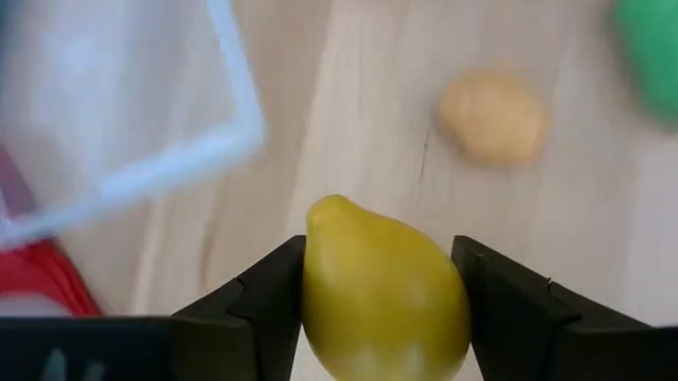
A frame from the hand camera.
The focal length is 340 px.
To pick up the beige potato, how wide is it across (centimeters)? Reply in plain English. 5.8 centimeters or so.
Who is nearer to the camera, the yellow lemon near (387, 313) or the beige potato? Reply in plain English. The yellow lemon, I think.
Distance from the beige potato near (493, 112) to the yellow lemon near (387, 313) (centimeters)? Reply in plain English. Estimated: 13.6 centimeters.
